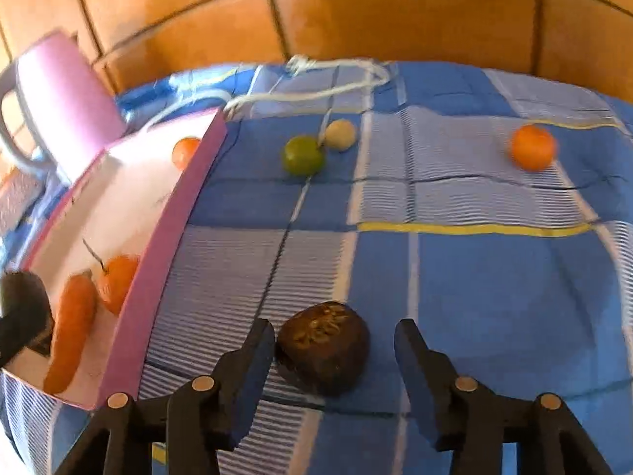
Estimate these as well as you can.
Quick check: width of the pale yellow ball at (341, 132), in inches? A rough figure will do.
~1 inch
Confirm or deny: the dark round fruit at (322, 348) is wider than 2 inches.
no
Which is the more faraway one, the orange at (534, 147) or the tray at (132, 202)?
the tray
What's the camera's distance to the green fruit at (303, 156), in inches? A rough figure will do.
~8 inches
